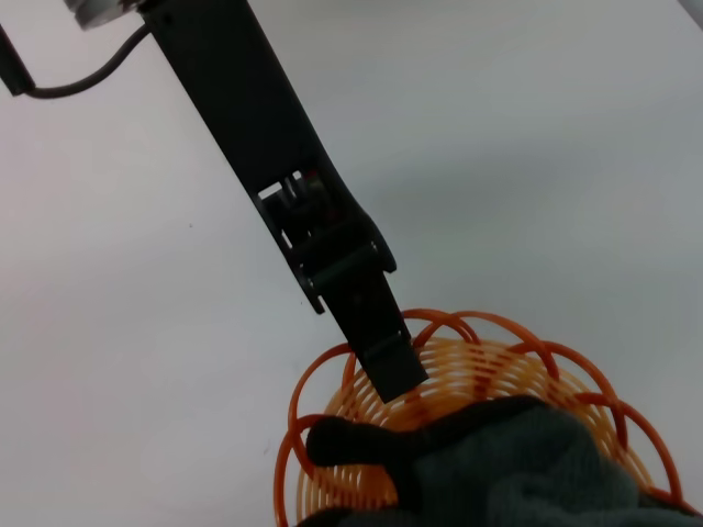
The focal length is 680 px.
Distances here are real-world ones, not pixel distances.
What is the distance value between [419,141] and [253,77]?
233mm

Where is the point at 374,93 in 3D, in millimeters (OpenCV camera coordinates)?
(23, -93, 390)

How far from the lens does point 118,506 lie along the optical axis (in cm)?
31.1

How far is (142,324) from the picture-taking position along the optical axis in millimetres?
339

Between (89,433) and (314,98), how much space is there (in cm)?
21.4

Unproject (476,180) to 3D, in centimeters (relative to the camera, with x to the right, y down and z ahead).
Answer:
(7.7, -4.1, 36.7)

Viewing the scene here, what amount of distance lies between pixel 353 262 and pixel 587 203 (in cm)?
23.2

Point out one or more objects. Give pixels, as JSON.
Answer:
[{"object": "basket", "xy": [450, 363]}]

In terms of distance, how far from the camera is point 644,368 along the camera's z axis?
12.85 inches

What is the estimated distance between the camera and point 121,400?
12.89 inches

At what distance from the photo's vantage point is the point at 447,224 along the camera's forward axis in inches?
14.13

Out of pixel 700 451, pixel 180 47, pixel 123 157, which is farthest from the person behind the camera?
pixel 123 157

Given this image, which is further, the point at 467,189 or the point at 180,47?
the point at 467,189

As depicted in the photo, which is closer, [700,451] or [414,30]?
[700,451]

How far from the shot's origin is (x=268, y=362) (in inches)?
12.92

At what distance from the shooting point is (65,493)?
315 mm

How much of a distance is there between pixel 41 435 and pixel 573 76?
335 mm

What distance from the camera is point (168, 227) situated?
35.4 centimetres
